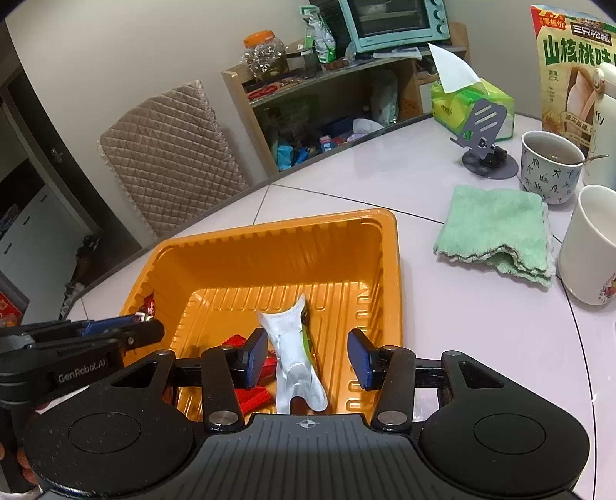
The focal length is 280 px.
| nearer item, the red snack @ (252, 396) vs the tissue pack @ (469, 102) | red snack |
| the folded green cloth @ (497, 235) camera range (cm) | 23.0 |
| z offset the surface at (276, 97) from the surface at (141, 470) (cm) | 69.4 |
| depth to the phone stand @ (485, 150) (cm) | 29.5 |
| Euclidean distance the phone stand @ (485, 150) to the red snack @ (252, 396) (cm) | 38.0 |
